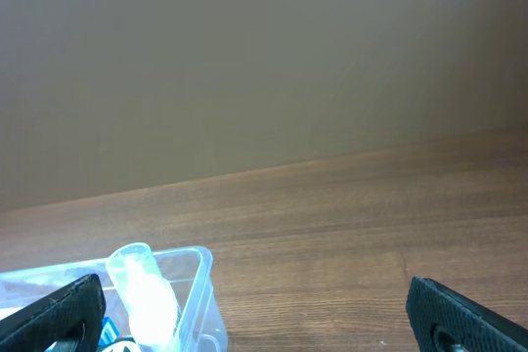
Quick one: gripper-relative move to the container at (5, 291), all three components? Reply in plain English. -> That's 26.6 centimeters to the left, 17.1 centimeters down and 16.9 centimeters forward.
